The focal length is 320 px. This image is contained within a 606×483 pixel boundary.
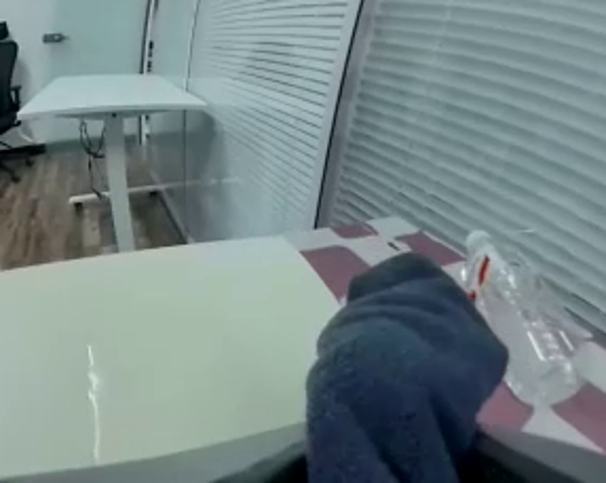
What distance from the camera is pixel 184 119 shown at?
1.45m

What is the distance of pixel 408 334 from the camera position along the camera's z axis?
8.4 cm

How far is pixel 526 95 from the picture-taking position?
0.30 meters

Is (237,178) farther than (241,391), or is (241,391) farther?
(237,178)

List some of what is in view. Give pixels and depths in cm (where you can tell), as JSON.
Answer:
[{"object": "cloth", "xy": [402, 422], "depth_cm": 6.4}, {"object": "board", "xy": [89, 334]}]

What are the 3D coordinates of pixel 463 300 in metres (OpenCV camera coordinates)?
(0.054, 0.021, 0.098)

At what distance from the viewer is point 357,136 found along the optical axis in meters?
0.57

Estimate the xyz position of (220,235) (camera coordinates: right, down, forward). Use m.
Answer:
(-0.309, -0.025, 1.243)

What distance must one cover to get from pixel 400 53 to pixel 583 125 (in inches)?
12.28

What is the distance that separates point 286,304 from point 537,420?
0.626ft

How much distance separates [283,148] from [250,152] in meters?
0.19

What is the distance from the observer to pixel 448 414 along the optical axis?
0.227 feet

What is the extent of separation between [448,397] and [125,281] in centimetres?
17.2

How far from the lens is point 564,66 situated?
0.26 metres

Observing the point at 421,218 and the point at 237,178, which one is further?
the point at 237,178

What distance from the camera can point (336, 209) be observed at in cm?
65.3

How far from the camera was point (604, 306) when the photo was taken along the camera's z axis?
0.25 metres

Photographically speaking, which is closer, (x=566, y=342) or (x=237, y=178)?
(x=566, y=342)
